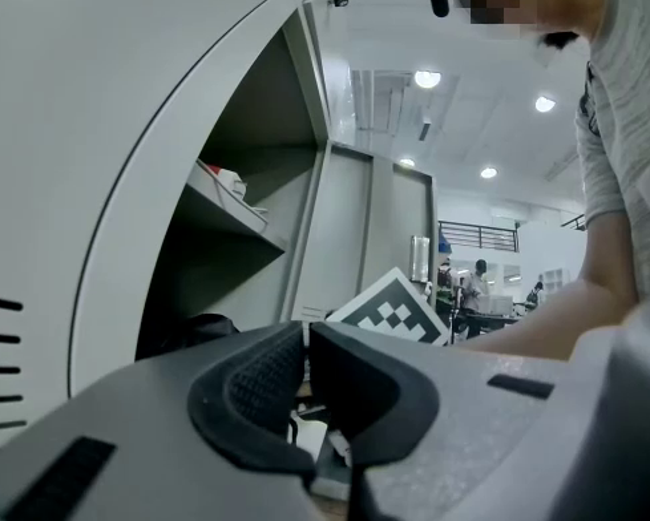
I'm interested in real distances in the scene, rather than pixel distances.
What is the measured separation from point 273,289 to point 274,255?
0.063 metres

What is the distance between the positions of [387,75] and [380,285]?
14.618 ft

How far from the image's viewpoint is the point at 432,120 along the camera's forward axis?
3409 mm

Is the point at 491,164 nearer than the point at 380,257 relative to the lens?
No

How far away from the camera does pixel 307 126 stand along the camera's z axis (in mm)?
339

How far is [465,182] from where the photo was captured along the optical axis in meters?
4.999

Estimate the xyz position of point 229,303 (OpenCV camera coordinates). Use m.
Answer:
(-0.190, 0.091, 0.378)

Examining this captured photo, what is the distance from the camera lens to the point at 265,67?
0.206m

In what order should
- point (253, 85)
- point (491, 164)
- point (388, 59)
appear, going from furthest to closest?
point (491, 164) > point (388, 59) > point (253, 85)

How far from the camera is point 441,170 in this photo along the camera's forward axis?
4807mm

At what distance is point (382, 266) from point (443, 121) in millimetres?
4873

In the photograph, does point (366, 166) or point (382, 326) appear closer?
point (382, 326)

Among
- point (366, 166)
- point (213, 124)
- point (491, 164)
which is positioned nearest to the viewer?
point (213, 124)

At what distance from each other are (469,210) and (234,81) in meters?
6.837

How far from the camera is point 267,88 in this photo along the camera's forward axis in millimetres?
249

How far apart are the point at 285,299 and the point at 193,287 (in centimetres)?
23.4

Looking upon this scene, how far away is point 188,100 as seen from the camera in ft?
0.210

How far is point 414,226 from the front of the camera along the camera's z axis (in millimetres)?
390

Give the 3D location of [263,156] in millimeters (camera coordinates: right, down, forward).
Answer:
(-149, -254, 433)

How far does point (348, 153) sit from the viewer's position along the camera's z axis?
37.0cm

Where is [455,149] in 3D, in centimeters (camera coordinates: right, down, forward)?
(323.8, -257.6, 398.2)

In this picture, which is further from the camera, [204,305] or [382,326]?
[204,305]

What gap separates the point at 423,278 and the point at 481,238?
6.463 metres
